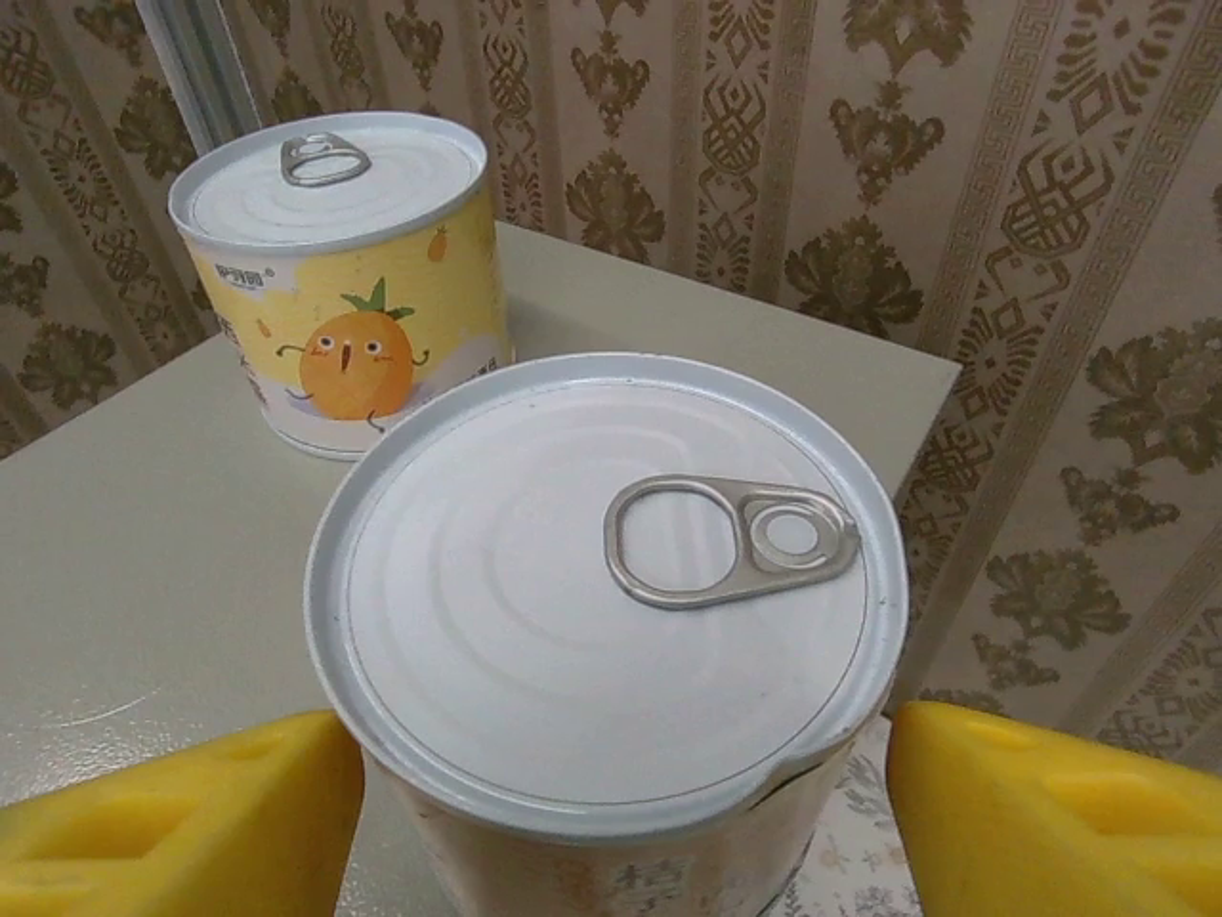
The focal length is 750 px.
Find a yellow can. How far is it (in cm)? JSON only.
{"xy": [346, 287], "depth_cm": 16.2}
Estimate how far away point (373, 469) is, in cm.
9.9
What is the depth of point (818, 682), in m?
0.079
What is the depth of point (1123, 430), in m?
0.317
